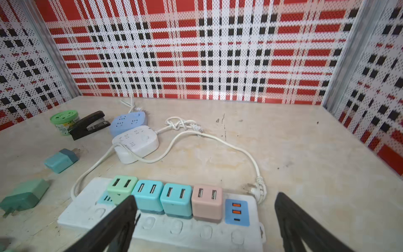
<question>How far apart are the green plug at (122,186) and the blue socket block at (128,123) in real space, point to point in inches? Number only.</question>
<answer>10</answer>
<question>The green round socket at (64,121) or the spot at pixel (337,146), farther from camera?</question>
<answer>green round socket at (64,121)</answer>
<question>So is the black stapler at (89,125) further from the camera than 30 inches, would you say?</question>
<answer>nope</answer>
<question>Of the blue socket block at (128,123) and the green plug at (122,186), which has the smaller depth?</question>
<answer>green plug</answer>
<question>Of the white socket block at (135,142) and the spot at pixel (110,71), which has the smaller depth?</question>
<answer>white socket block at (135,142)</answer>
